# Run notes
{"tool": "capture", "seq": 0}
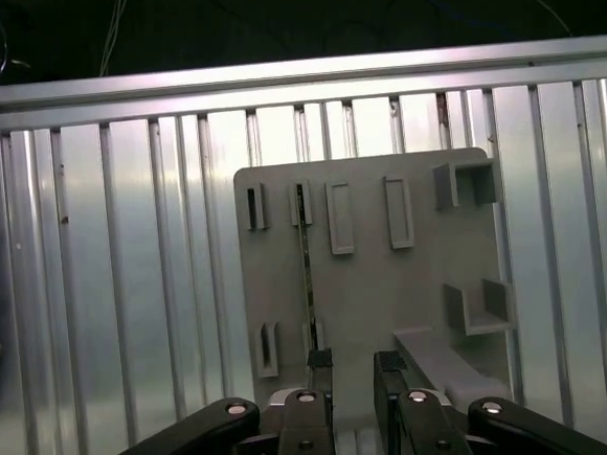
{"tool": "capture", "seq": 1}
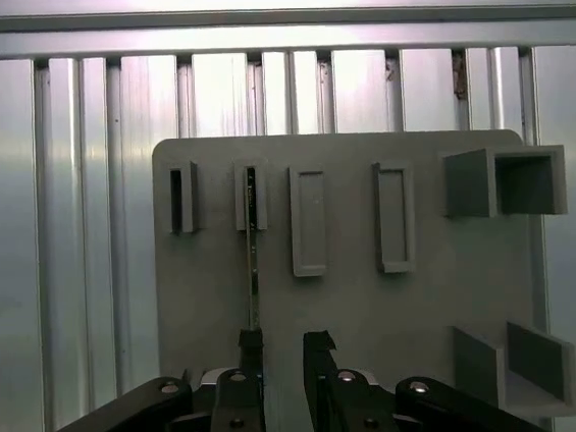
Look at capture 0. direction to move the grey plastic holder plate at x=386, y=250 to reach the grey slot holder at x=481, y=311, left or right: right
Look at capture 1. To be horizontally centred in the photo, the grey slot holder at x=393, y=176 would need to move left.
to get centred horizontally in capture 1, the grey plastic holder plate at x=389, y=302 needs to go left.
